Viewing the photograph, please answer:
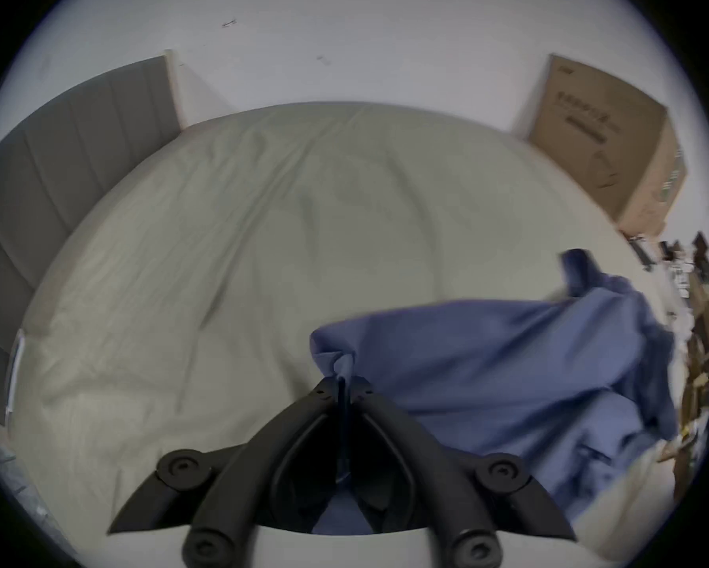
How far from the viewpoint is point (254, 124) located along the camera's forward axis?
0.452 meters

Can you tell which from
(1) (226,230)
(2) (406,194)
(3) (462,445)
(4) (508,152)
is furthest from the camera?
(4) (508,152)

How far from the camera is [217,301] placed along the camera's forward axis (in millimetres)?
149

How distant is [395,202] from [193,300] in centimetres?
21.4

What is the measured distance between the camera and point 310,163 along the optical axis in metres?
0.280

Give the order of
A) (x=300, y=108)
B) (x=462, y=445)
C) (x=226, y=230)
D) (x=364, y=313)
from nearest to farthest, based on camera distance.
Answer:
(x=462, y=445), (x=364, y=313), (x=226, y=230), (x=300, y=108)

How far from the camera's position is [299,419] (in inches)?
2.60

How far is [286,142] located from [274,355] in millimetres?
368

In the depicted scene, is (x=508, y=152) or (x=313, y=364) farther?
(x=508, y=152)

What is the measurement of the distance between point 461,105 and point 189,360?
1070mm

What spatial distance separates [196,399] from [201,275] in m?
0.102

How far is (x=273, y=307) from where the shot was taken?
0.491ft

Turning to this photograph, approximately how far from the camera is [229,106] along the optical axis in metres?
0.604

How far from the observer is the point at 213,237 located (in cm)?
18.9

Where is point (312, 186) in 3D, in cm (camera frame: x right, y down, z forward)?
(-4.8, -11.4, 24.2)

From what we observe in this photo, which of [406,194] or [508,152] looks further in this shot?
[508,152]

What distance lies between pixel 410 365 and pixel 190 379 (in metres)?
0.142

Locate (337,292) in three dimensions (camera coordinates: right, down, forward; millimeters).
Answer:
(-12, 6, 159)

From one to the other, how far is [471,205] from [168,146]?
32.29 inches

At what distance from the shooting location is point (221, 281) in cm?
15.9

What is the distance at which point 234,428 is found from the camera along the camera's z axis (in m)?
0.100

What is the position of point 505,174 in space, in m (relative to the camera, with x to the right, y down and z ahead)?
(0.286, -0.205, 0.330)

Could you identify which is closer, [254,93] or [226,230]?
[226,230]
